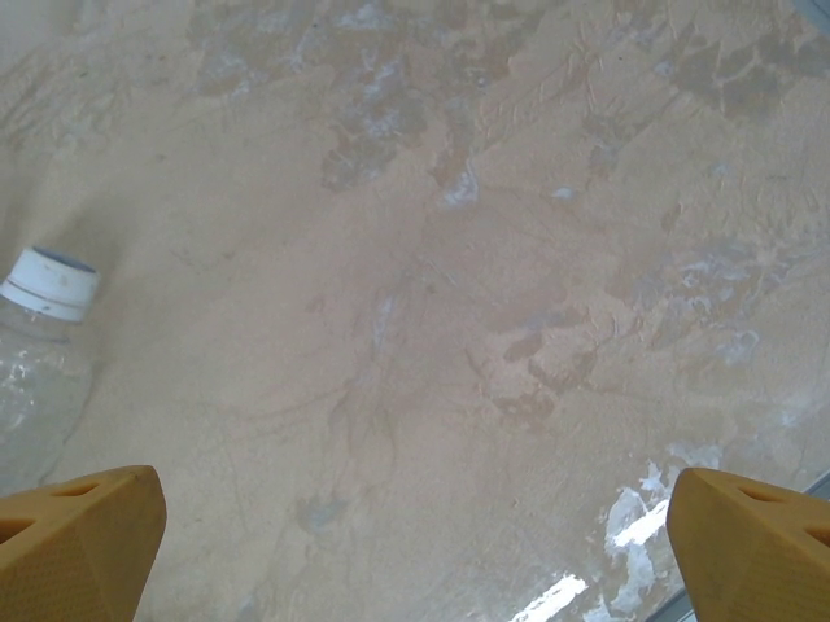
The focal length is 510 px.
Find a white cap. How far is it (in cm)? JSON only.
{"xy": [49, 284], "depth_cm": 20.4}
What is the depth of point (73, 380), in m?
0.23
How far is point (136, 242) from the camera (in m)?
0.25
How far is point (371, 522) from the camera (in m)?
0.23
